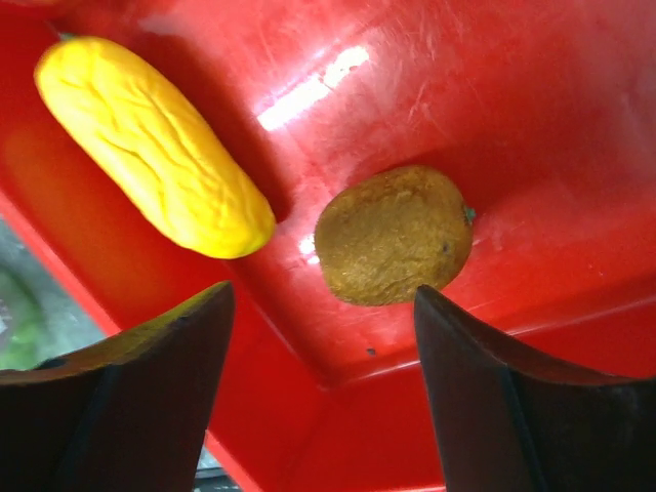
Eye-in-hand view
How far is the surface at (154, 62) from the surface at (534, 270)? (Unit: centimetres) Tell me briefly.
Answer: Roughly 21 cm in a straight line.
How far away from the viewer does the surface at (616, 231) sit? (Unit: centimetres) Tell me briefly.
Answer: Approximately 17 cm.
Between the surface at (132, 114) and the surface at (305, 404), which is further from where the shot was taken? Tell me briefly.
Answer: The more distant is the surface at (305, 404).
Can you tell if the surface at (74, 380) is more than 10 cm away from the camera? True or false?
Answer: False.
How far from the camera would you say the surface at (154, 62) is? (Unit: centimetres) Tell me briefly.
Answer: The camera is 20 cm from the surface at (154, 62).
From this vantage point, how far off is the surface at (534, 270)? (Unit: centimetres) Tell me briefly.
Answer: Roughly 18 cm.
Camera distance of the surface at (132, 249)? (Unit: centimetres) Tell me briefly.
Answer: About 20 cm from the camera.
